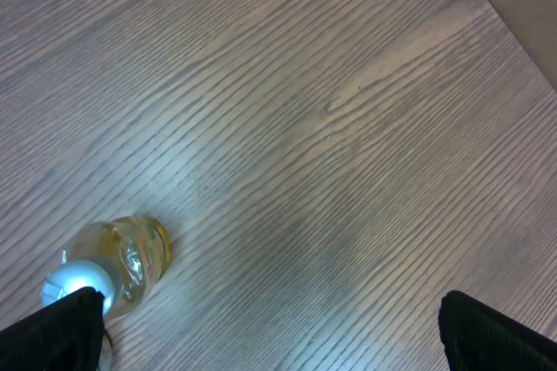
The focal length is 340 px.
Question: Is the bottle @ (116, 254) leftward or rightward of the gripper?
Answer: My answer: left.

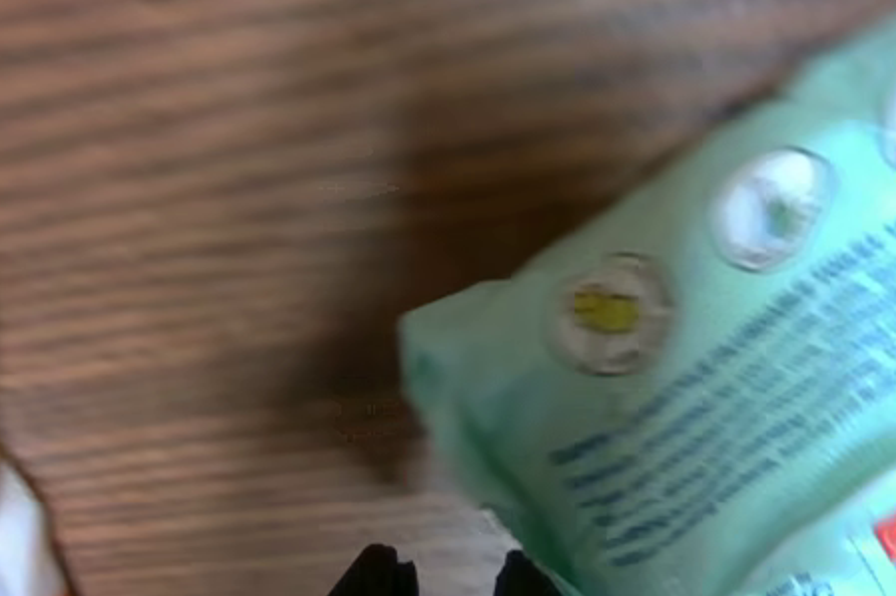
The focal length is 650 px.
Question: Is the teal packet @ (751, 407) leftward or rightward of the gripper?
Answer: My answer: right.

